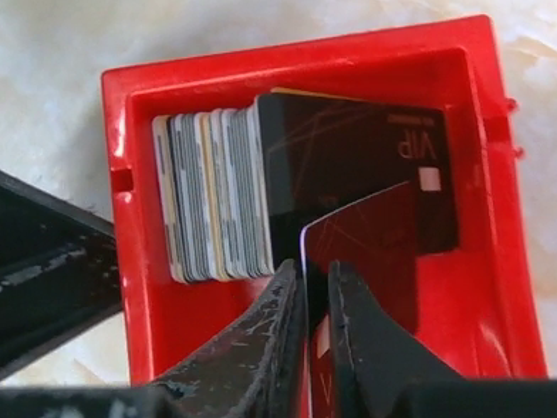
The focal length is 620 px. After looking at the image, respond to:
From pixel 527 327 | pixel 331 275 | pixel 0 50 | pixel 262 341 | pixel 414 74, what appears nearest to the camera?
pixel 262 341

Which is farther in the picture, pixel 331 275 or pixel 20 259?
pixel 20 259

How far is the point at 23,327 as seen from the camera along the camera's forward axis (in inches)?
7.16

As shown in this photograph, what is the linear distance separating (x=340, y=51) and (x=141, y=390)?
0.157 m

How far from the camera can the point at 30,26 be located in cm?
28.3

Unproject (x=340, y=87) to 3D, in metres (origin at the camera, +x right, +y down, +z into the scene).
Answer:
(0.020, -0.038, 0.193)

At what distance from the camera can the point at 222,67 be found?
18.5 centimetres

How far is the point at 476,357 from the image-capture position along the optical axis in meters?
0.240

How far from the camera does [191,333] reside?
0.201 metres

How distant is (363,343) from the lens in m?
0.092

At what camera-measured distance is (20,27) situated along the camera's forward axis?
11.17 inches

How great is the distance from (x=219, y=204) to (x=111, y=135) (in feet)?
0.126

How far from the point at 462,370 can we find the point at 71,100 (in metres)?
0.202

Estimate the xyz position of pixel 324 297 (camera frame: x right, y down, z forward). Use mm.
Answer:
(11, 20, 138)

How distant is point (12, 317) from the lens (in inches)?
7.04

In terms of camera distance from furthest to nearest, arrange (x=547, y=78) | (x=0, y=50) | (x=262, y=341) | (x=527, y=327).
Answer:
(x=0, y=50) → (x=547, y=78) → (x=527, y=327) → (x=262, y=341)

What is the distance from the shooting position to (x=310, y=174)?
0.186 m

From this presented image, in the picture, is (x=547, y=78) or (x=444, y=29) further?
(x=547, y=78)

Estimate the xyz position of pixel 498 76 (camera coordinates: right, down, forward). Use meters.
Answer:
(0.063, -0.038, 0.169)

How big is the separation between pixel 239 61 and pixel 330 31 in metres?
0.086

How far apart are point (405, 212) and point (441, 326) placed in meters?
0.065

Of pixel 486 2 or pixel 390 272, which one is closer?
pixel 390 272

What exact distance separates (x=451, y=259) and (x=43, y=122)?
0.186m
